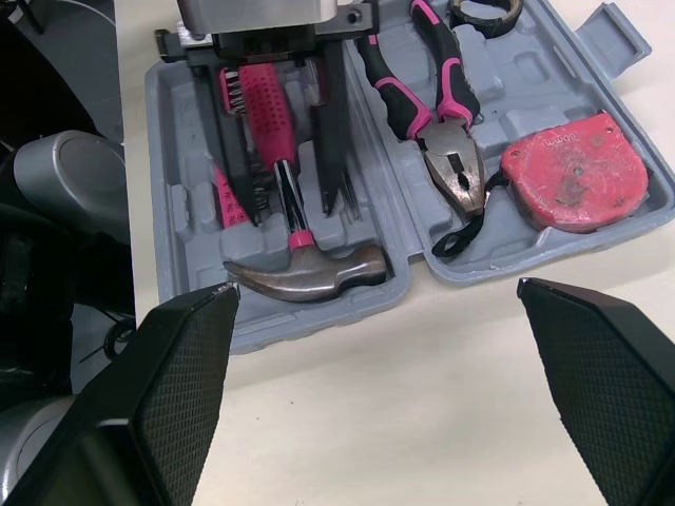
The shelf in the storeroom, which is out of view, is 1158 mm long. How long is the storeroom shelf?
The storeroom shelf is 1158 mm long.
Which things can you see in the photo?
Hammer, pliers, tape measure, tool case, table, robot grippers
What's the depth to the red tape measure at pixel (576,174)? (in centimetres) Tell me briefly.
It's about 19.4 centimetres away.
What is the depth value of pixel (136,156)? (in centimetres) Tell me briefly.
I'd estimate 26.2 centimetres.
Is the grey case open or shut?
Open
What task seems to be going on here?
Picking up or putting away a tool
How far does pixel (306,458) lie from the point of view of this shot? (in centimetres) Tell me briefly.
Roughly 17.8 centimetres from the viewpoint.
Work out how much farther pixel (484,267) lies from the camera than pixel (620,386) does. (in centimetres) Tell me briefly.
12.1 centimetres more distance.
